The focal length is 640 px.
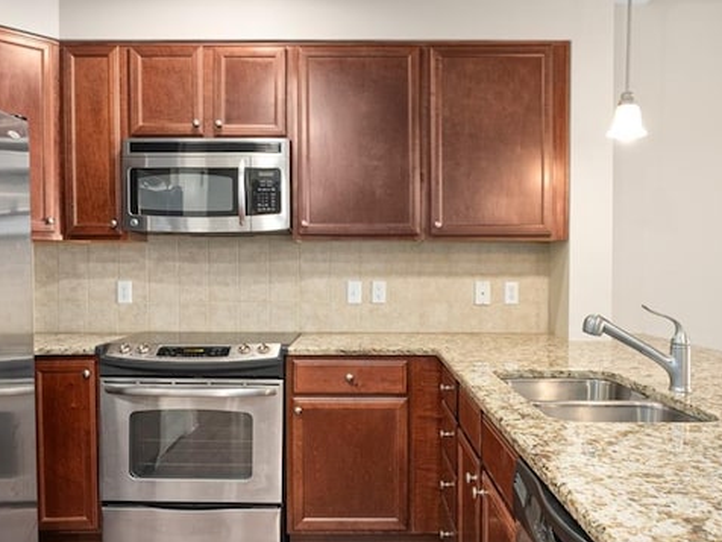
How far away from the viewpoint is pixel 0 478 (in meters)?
2.18

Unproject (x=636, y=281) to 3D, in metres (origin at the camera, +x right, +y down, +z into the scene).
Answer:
(1.37, 0.05, 3.16)

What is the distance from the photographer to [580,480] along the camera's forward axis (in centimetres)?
100

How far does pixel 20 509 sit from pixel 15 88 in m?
1.70

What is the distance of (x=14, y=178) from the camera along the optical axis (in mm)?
2234

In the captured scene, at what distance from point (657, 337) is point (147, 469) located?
2.33 m

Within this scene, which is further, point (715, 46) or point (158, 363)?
point (715, 46)

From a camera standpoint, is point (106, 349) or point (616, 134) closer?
point (616, 134)

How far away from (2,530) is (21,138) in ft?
4.42

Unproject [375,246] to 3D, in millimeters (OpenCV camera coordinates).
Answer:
(72, -120, 3158)

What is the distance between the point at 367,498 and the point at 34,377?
1.39m

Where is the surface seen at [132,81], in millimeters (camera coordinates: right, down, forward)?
(-1006, -837, 2853)

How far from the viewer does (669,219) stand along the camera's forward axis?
3144 millimetres

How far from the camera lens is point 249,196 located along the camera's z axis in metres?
2.77

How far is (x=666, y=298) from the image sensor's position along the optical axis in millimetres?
3155

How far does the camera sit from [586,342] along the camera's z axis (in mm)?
2801

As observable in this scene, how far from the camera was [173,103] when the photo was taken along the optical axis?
9.37 feet

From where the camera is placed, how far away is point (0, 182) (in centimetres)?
215

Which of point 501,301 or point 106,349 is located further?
point 501,301

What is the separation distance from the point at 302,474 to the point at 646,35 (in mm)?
2623

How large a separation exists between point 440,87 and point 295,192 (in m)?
0.79

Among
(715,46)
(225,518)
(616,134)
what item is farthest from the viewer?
(715,46)

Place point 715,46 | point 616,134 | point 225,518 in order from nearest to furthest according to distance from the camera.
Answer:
point 616,134
point 225,518
point 715,46
